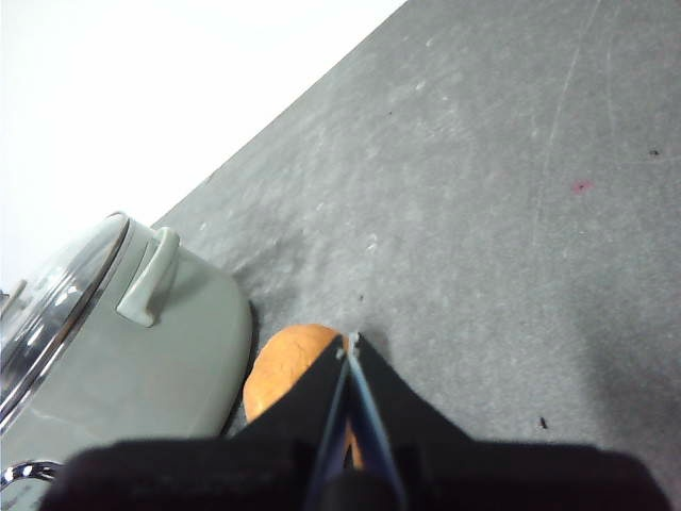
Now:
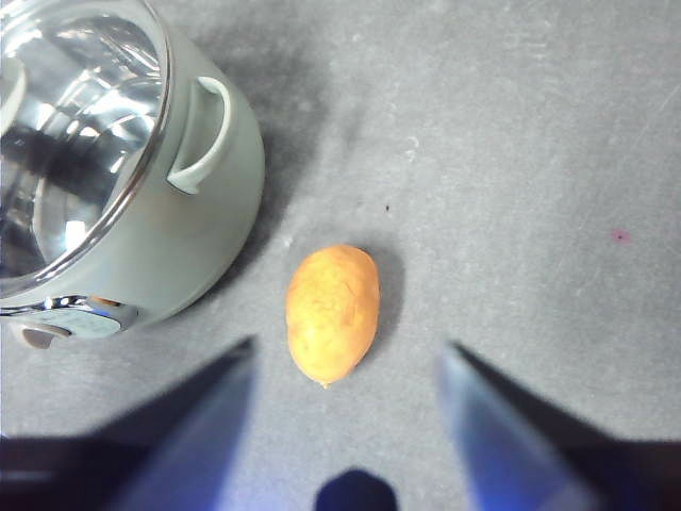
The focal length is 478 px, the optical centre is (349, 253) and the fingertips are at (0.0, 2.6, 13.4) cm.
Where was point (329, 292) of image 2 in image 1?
[277, 358]
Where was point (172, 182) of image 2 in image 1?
[121, 312]
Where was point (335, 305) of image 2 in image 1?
[283, 366]
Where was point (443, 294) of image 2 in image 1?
[429, 338]
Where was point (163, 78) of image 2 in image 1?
[117, 238]
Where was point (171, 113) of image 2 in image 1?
[124, 257]
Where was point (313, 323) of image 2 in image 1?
[260, 395]
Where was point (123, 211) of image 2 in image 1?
[60, 355]
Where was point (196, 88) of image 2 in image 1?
[150, 244]
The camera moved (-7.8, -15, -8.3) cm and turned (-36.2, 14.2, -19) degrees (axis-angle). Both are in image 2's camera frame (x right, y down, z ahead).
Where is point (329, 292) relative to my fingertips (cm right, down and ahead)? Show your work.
In image 1: (277, 358)
Lens distortion: small
With the camera's turn undone = (277, 358) rotated by (36.2, -14.2, 19) degrees = (154, -17)
Shift in y = -17 - 292 = -309 px
Pixels from centre = -17 - 253 = -270 px
Depth = (focal length * move down - pixels from centre * move ahead) / shift = (478 * (-15) - (-270) * (-8.3)) / (-309) = (-7170 - 2241) / (-309) = -9411 / (-309) = 30.5 cm
Right of the camera = (x - centre x) * depth / focal length = (329 - 349) * 30.5 / 478 = -1.3 cm
Down from the camera = (y - centre y) * depth / focal length = (292 - 253) * 30.5 / 478 = 2.5 cm
Offset = (right, down, depth) - fingertips = (-1.3, 2.5, 30.5) - (0.0, 2.6, 13.4) = (-1.3, -0.1, 17.1) cm
Would the fingertips close on that exact spot? no
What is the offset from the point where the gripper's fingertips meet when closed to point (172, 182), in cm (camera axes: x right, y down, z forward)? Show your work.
In image 1: (121, 312)
Lens distortion: small
With the camera's turn undone = (121, 312) rotated by (36.2, -14.2, 19) degrees = (-72, -180)
Shift in y = -180 - 182 = -362 px
Pixels from centre = -180 - 253 = -433 px
Depth = (focal length * move down - pixels from centre * move ahead) / shift = (478 * (-15) - (-433) * (-8.3)) / (-362) = (-7170 - 3593.9) / (-362) = -10763.9 / (-362) = 29.7 cm
Right of the camera = (x - centre x) * depth / focal length = (172 - 349) * 29.7 / 478 = -11.0 cm
Down from the camera = (y - centre y) * depth / focal length = (182 - 253) * 29.7 / 478 = -4.4 cm
Offset = (right, down, depth) - fingertips = (-11.0, -4.4, 29.7) - (0.0, 2.6, 13.4) = (-11.0, -7.0, 16.3) cm
Would the fingertips close on that exact spot? no
